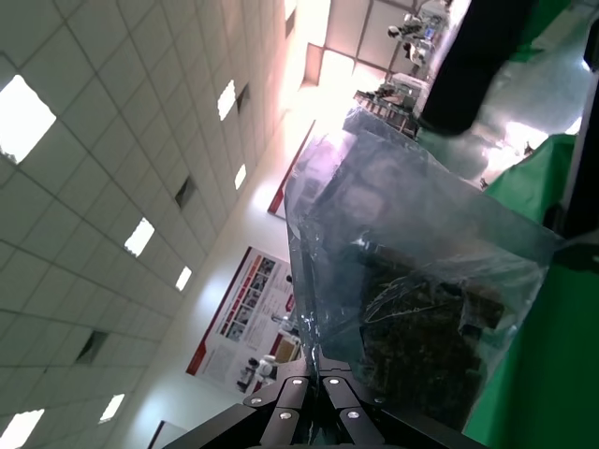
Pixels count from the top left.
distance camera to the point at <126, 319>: 612 centimeters
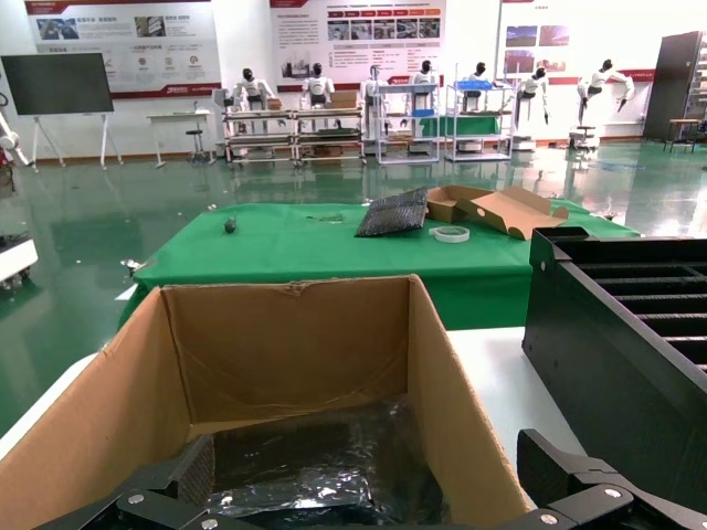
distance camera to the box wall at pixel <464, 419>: 26 centimeters
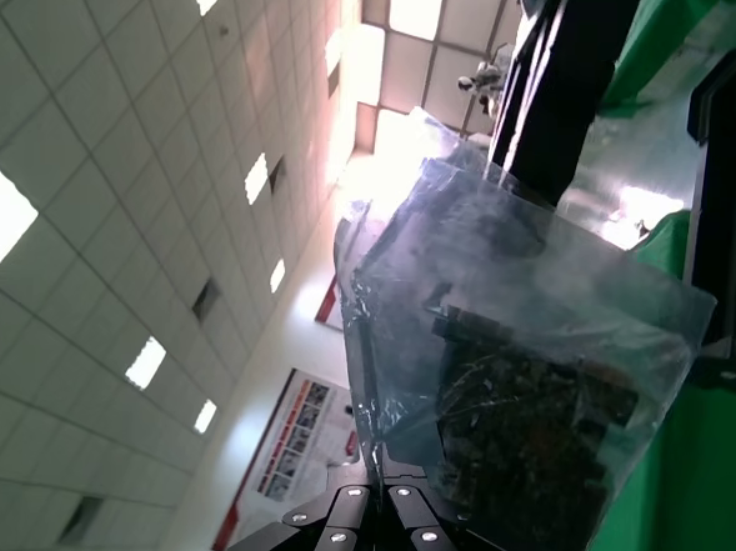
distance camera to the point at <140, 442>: 585 centimeters
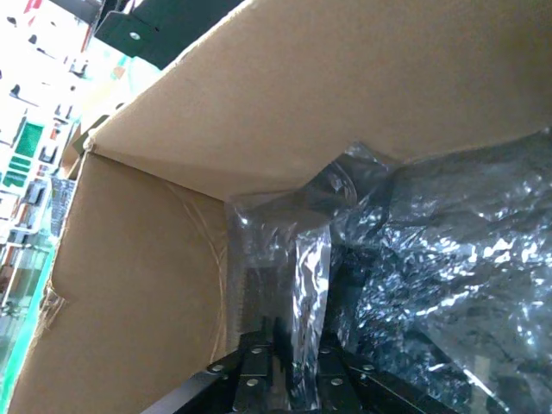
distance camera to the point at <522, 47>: 12 centimeters
